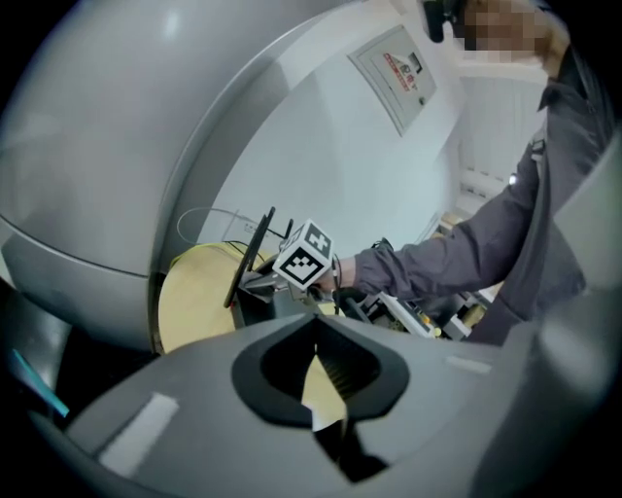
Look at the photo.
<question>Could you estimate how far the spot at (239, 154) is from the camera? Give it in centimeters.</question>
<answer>42.6 centimeters.</answer>
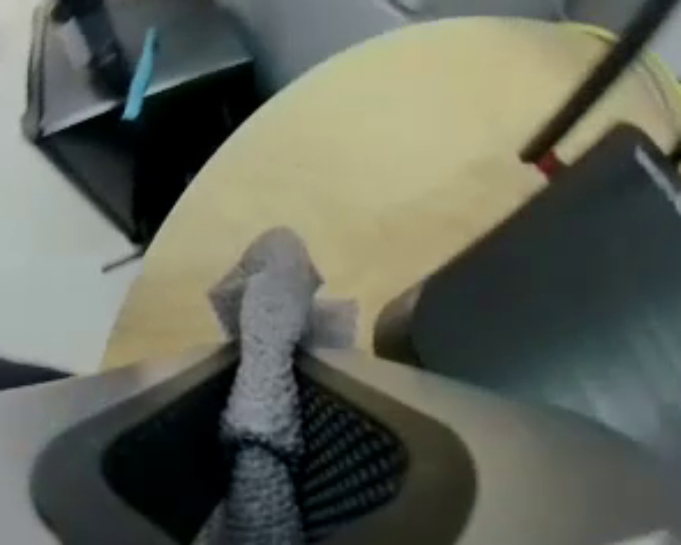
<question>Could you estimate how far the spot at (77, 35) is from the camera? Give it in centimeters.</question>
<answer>33.0 centimeters.</answer>
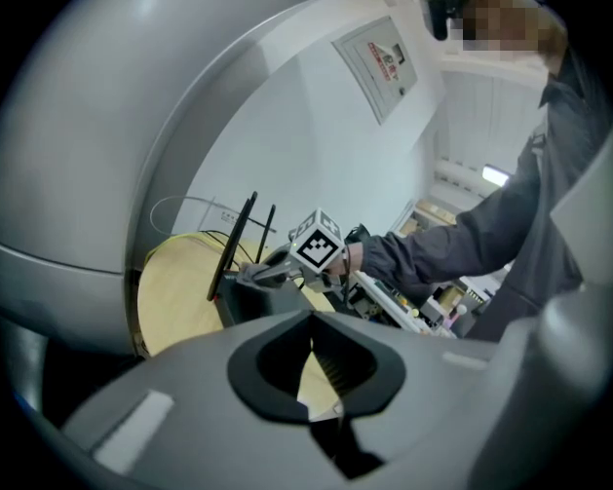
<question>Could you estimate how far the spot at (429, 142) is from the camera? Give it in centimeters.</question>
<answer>139.5 centimeters.</answer>
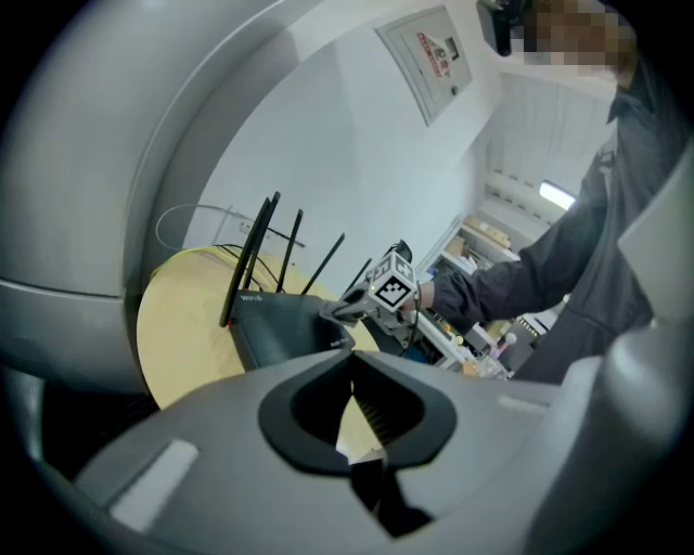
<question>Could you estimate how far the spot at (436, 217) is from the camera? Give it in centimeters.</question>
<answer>149.3 centimeters.</answer>
